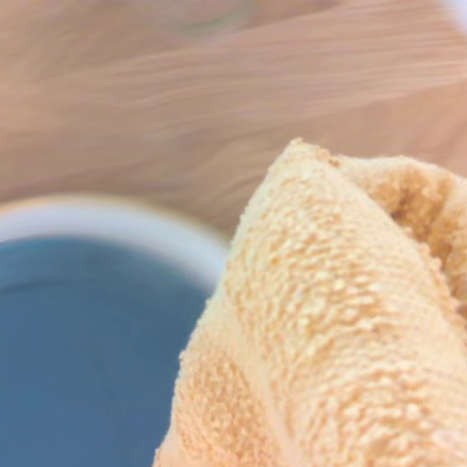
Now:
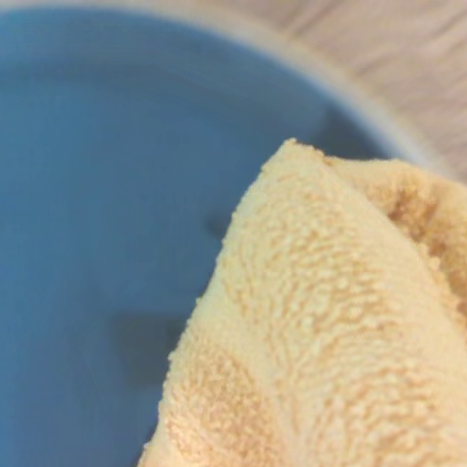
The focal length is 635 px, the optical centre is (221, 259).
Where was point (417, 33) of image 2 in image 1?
[254, 165]
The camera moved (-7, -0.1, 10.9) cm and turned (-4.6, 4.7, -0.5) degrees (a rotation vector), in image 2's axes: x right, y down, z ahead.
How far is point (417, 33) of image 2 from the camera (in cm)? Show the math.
In image 1: (254, 165)
Lens distortion: small
Corrected for the turn = (254, 165) rotated by (4.6, -4.7, 0.5) degrees = (203, 112)
Shift in x = 203 - 417 = -214 px
Pixels from centre = 203 - 221 = -18 px
Depth = (focal length · move right - pixels from centre · move ahead) / shift = (635 · (-7) - (-18) · 10.9) / (-214) = (-4445 - (-196.2)) / (-214) = -4248.8 / (-214) = 19.9 cm
